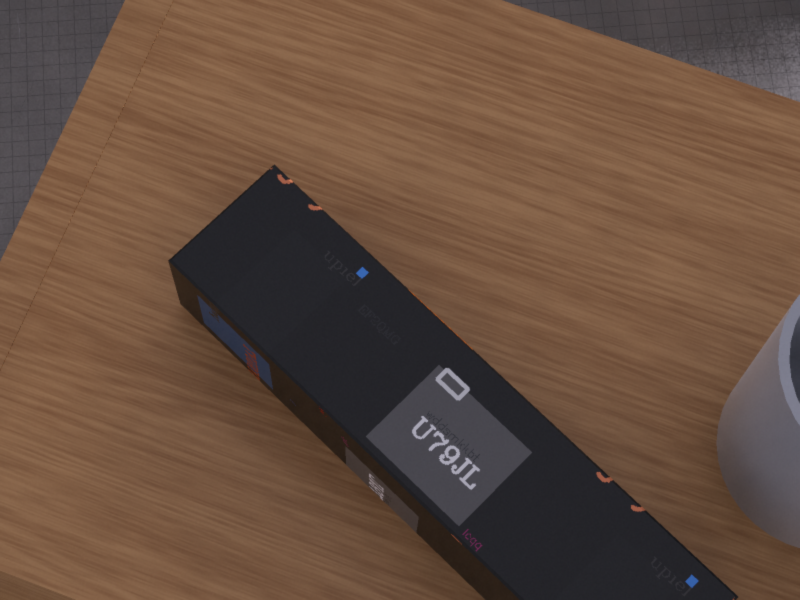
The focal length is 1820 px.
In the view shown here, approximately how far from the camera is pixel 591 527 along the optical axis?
0.516 metres

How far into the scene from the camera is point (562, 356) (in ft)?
1.891

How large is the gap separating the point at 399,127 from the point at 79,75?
58.7 centimetres

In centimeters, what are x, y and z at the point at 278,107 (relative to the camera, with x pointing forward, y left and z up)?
(60.2, 4.0, 6.4)

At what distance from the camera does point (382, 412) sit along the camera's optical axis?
526mm

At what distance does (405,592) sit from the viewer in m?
0.551

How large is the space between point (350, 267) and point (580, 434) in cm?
9.2

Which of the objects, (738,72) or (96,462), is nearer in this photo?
(96,462)

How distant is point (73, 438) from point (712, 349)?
0.667 feet

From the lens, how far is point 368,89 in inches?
23.83

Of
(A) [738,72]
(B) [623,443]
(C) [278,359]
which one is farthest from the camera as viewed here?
(A) [738,72]

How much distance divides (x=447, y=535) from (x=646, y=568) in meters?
0.057

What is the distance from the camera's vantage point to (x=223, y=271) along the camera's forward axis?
21.22 inches

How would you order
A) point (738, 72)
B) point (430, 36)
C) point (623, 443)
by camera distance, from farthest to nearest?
point (738, 72), point (430, 36), point (623, 443)

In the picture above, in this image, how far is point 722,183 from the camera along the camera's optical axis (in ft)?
1.959

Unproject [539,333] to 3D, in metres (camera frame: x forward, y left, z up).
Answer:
(0.579, -0.044, -0.011)

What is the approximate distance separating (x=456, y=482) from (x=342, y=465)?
5.5 cm

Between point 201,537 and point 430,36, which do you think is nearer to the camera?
point 201,537

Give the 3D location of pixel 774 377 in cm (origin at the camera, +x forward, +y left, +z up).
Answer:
(48.9, -10.1, -2.1)

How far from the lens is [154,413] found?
56.7 centimetres

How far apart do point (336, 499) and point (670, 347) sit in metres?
0.117

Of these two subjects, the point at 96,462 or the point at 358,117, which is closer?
the point at 96,462

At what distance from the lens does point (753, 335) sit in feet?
1.903
